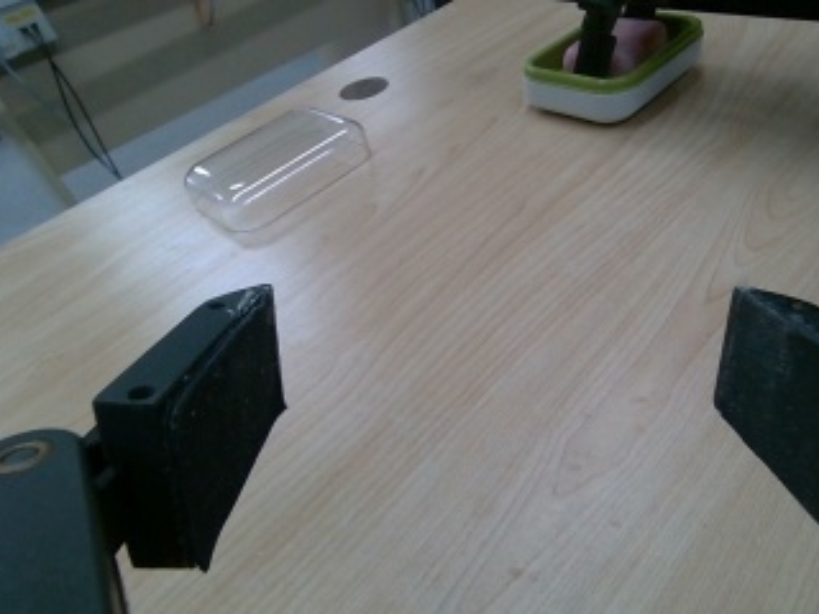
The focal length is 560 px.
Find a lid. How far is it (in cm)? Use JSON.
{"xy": [277, 165], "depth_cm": 43.3}
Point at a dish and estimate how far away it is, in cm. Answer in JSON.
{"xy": [615, 80], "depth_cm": 38.0}
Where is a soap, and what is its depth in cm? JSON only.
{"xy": [625, 39], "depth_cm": 40.2}
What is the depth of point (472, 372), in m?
0.274
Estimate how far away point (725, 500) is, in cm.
20.7
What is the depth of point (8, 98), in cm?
136.0
